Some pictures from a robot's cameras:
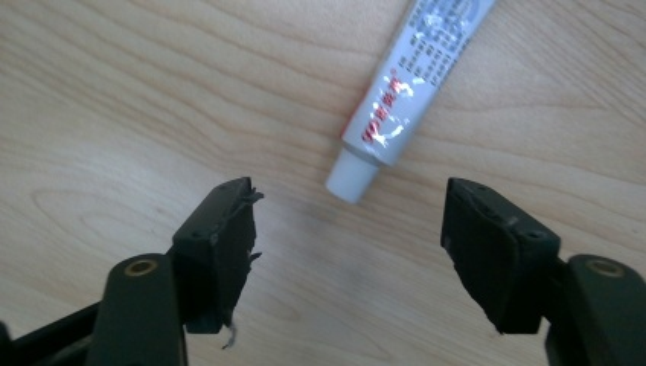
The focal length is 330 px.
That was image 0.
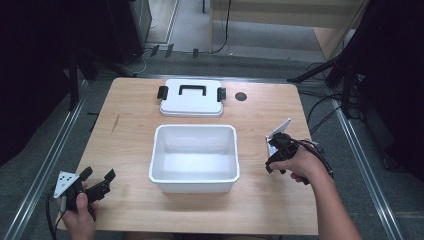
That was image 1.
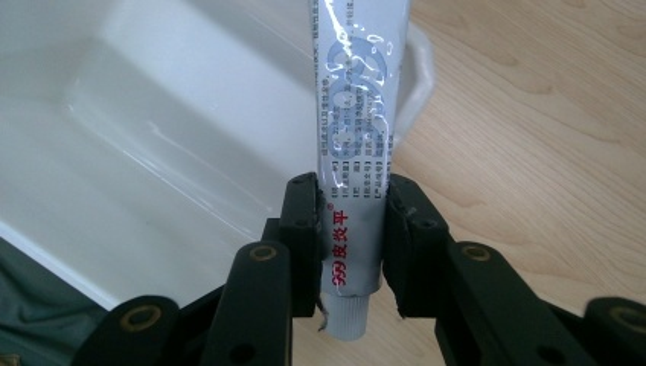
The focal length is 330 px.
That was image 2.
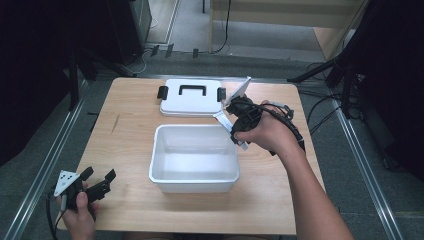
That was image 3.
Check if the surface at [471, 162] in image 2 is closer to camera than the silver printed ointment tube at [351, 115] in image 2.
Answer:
no
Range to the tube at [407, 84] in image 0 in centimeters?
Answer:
It's roughly 10.3 centimeters from the lens.
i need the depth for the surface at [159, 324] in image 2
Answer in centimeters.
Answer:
Depth: 5.3 centimeters.
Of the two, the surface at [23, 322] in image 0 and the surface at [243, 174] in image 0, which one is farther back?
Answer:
My answer is the surface at [23, 322] in image 0.
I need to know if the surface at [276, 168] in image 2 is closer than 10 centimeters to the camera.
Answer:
no
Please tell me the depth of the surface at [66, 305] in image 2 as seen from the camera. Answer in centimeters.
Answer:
Roughly 28.9 centimeters.
